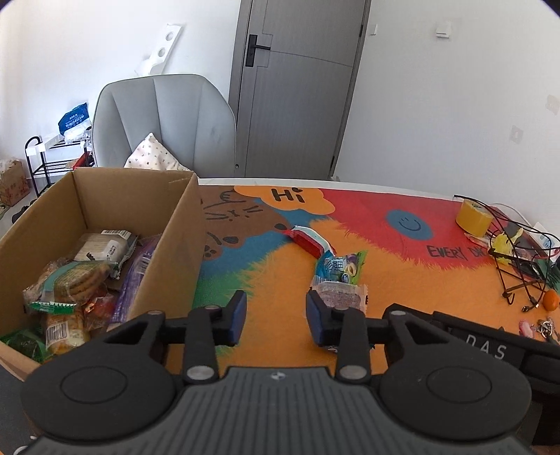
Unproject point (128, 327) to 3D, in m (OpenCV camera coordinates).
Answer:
(-0.054, 0.034, 0.080)

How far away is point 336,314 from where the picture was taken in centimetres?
10.1

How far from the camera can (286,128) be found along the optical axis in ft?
5.744

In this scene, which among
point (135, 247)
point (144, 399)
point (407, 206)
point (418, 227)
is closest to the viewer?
point (144, 399)

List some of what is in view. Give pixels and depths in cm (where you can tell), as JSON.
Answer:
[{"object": "purple wrapper", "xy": [135, 277], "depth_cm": 18.9}, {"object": "clear-wrapped bar", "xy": [341, 296]}, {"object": "cardboard box", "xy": [175, 245], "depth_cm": 16.1}]

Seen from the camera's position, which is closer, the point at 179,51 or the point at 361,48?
the point at 179,51

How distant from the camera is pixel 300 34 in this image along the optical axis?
1.331 m

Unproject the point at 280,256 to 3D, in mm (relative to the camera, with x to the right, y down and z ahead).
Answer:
(5, 25, 304)

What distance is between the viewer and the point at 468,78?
0.676 metres

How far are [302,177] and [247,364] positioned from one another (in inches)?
75.81

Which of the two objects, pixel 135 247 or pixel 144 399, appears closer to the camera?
pixel 144 399

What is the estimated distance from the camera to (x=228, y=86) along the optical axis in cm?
149.3

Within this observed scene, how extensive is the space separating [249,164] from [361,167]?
2.644ft

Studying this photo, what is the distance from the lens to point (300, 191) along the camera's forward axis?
441 mm

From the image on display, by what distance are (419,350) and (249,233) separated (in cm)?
28.1

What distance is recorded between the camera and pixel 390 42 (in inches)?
43.61

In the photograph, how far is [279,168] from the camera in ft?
6.384

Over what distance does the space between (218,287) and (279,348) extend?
8.7cm
